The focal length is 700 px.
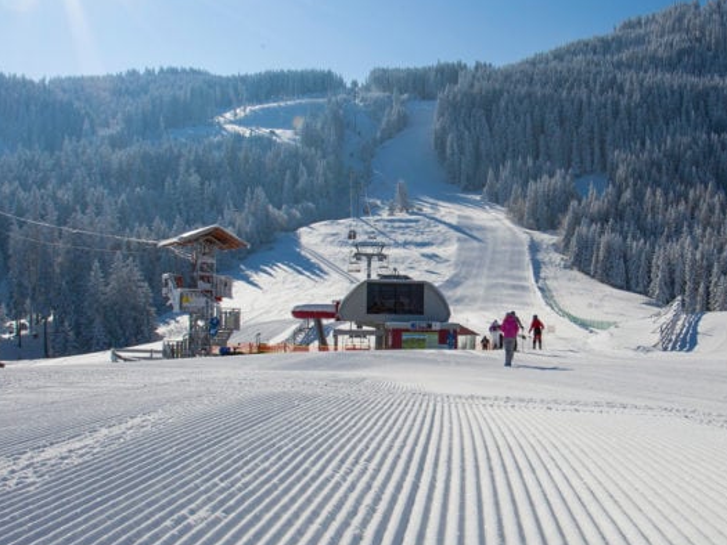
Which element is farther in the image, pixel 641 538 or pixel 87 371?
pixel 87 371

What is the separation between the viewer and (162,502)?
220 inches

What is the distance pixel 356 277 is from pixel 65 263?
2748 cm

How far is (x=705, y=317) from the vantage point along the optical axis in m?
30.9

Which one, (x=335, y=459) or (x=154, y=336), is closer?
(x=335, y=459)

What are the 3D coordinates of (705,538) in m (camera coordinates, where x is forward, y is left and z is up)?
(4.23, -2.25, -1.77)

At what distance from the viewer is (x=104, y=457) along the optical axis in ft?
24.0

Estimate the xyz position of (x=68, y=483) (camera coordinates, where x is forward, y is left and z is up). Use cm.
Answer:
(625, 232, -175)

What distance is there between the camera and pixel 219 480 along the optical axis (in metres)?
6.25

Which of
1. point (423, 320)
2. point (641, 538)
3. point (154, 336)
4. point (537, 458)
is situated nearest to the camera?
point (641, 538)

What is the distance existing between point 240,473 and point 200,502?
934 mm

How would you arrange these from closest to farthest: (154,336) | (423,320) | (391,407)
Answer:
(391,407)
(423,320)
(154,336)

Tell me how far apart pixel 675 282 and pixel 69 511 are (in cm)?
6784

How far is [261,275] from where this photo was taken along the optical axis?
78.3 meters

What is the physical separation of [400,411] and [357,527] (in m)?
6.07

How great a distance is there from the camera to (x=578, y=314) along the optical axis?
51.5 m

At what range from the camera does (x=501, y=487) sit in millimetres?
5869

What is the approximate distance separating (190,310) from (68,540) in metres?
37.2

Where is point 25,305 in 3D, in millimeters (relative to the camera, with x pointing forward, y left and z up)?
(80199, 33569, -3687)

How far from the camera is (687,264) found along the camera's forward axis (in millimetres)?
63816

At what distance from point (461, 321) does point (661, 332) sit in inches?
888

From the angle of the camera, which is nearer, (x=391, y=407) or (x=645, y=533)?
(x=645, y=533)

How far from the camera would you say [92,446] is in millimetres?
7917
